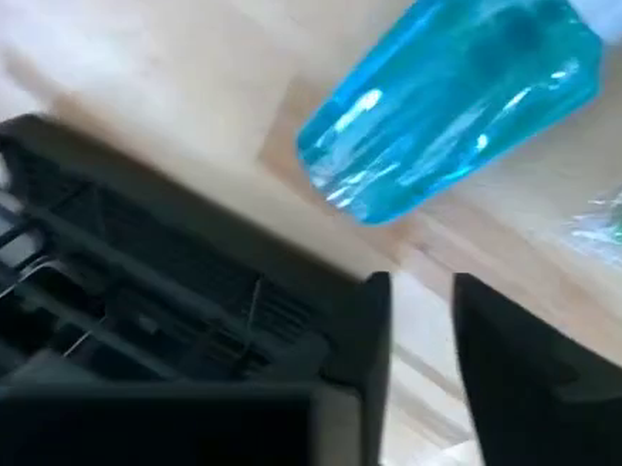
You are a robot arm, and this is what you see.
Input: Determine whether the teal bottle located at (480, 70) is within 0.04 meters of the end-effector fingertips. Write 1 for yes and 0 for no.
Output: 0
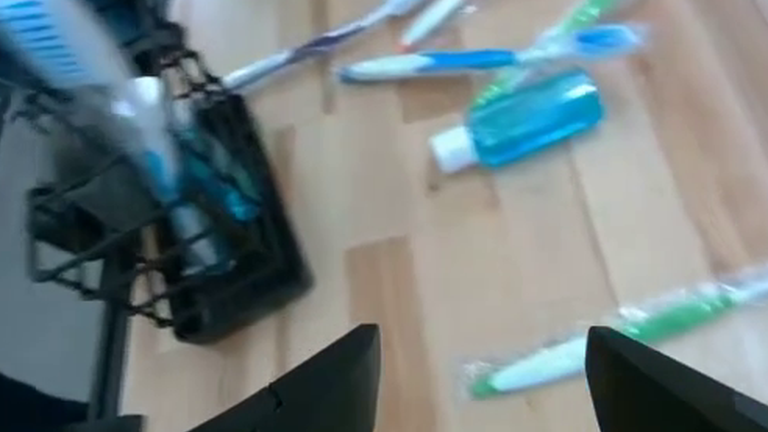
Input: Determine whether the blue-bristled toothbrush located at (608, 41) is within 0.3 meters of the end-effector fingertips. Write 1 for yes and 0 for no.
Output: 1
